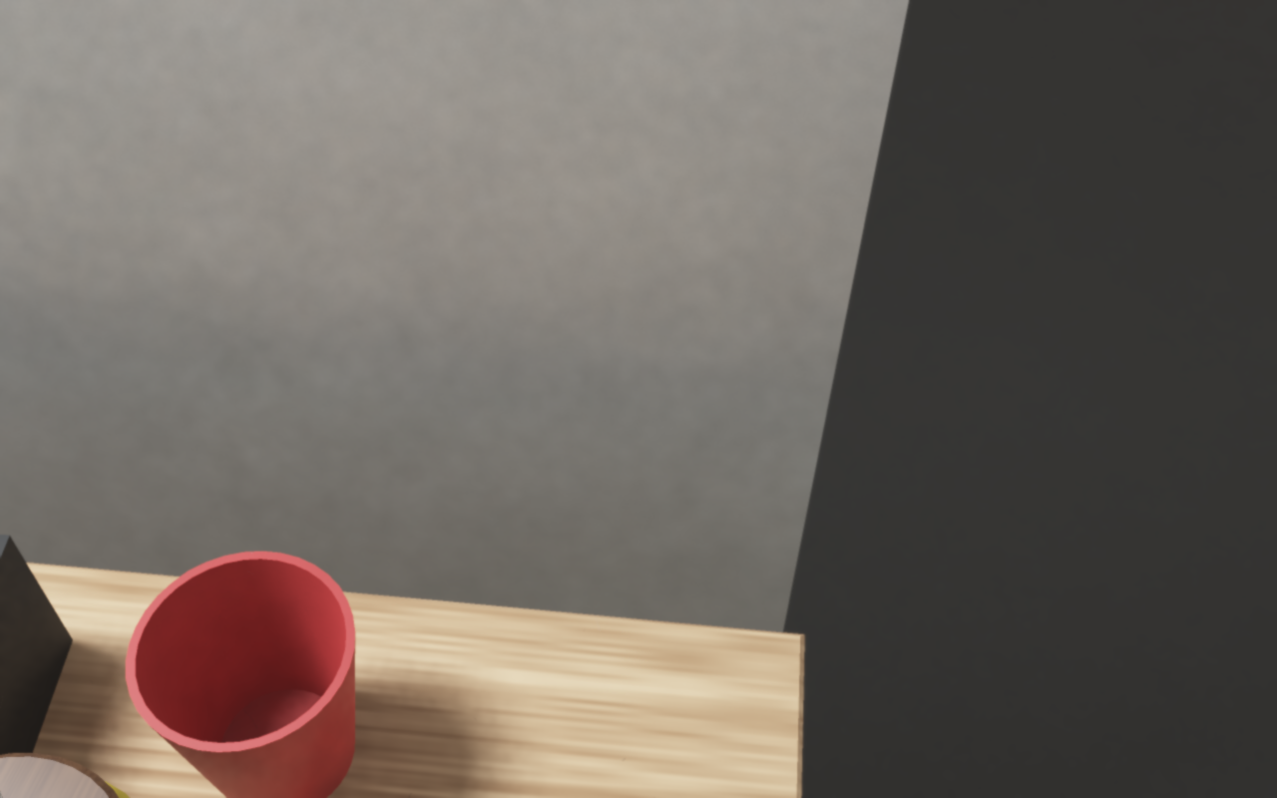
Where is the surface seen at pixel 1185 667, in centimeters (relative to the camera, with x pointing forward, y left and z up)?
(140.5, -56.0, -27.5)

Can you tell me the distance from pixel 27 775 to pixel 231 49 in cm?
28.0

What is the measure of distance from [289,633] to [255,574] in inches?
1.34

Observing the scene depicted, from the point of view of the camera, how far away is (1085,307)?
1.72 metres

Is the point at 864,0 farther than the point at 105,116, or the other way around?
the point at 105,116

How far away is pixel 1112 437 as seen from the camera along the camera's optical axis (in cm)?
159.3

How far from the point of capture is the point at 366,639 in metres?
0.55

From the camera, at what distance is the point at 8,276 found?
63.3cm

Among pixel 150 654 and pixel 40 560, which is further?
pixel 40 560

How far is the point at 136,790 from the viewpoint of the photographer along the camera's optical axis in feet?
1.66

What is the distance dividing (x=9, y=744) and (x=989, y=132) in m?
1.69

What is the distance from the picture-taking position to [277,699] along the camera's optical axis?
1.729 feet

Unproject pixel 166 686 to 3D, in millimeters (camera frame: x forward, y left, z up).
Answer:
(474, 163, -99)

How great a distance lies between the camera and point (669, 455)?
0.69 m

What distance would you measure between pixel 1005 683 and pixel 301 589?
3.454ft

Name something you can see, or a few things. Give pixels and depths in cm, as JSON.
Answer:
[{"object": "cup", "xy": [250, 674], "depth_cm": 51.7}]

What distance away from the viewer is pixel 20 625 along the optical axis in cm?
50.0

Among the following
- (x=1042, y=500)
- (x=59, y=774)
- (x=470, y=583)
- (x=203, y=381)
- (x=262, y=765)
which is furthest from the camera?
(x=1042, y=500)
